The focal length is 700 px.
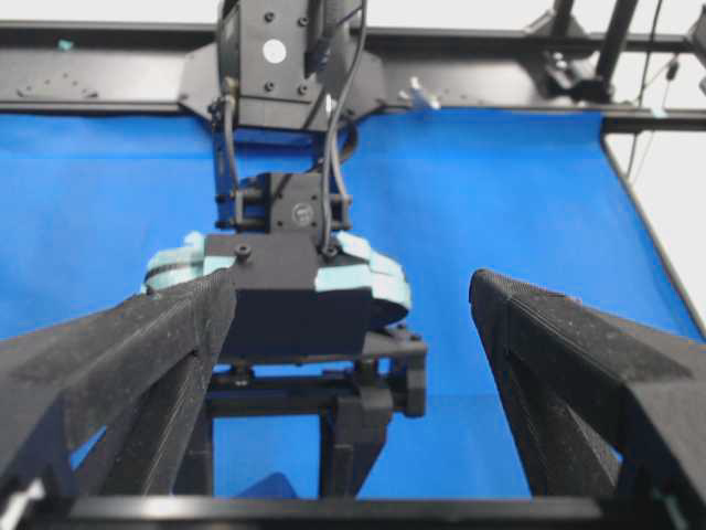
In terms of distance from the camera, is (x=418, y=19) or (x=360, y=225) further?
(x=418, y=19)

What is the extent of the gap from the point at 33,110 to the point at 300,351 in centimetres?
51.7

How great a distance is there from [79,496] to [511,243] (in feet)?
1.67

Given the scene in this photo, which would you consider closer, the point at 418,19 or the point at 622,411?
the point at 622,411

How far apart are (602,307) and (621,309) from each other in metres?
0.01

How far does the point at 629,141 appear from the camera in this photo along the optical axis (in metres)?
0.69

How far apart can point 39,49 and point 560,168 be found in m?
0.56

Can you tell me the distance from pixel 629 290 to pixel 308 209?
34.8cm

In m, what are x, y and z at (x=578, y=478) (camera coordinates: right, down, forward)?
(0.041, 0.038, 0.122)

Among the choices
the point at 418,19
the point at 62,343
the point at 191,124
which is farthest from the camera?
the point at 418,19

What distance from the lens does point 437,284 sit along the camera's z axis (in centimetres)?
53.5

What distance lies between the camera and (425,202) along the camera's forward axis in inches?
23.72

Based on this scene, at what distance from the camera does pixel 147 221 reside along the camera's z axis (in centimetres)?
56.8

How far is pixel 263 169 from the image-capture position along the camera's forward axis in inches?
24.44

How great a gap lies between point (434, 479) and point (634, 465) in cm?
34.8

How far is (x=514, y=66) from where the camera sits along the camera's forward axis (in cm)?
78.2

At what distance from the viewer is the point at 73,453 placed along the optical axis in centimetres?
9.3

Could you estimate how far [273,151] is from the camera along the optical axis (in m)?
0.64

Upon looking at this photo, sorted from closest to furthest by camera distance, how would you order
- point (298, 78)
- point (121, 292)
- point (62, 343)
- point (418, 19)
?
1. point (62, 343)
2. point (298, 78)
3. point (121, 292)
4. point (418, 19)

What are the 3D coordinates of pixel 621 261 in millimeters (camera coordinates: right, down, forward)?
(225, 1, 563)

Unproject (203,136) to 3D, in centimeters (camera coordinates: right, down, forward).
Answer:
(-12.7, -11.5, 64.9)

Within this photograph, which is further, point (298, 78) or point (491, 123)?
point (491, 123)

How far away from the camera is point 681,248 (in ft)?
1.90
